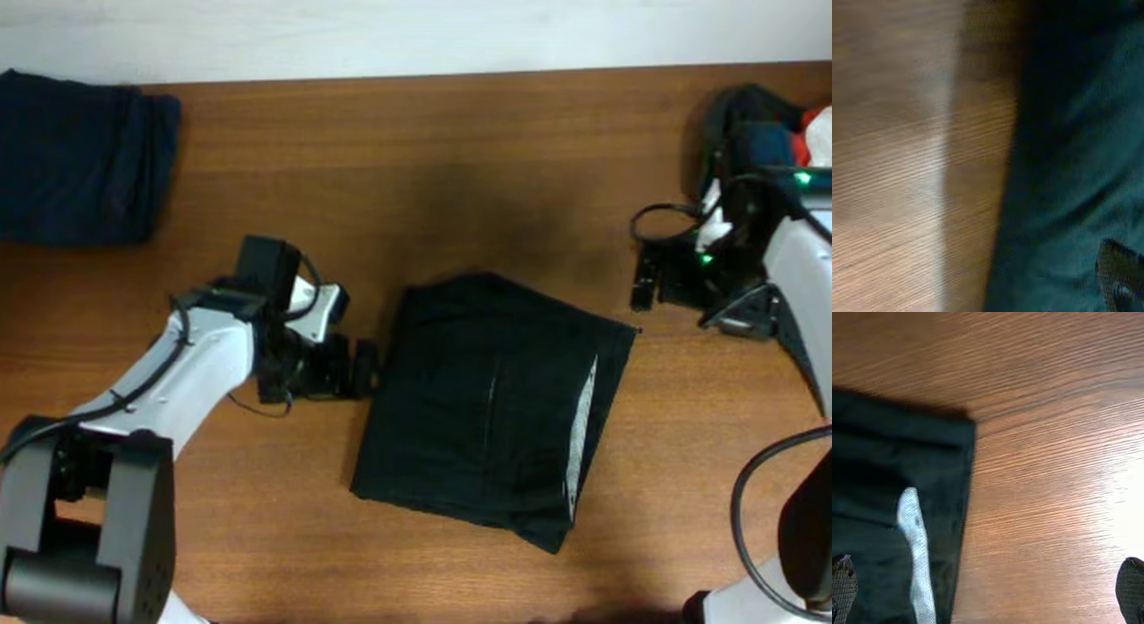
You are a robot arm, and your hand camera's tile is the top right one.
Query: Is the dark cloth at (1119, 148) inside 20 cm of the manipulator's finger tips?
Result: Yes
